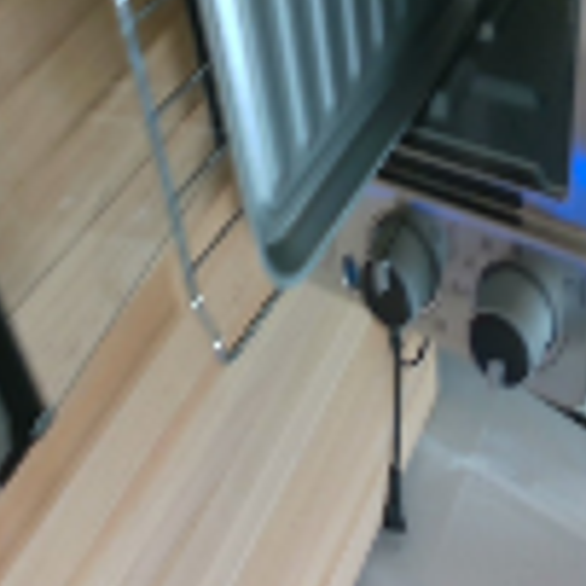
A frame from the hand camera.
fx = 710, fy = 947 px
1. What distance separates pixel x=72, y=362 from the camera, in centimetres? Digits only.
35.3
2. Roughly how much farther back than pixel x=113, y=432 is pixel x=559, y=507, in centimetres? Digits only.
39.6
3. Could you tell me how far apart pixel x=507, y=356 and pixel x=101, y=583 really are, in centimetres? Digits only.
24.0
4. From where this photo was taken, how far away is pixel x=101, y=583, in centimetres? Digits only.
40.2
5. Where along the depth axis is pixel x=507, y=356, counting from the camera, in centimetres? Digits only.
32.2
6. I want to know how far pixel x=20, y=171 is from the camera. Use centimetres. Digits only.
30.6
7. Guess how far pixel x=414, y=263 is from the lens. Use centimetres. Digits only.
34.4
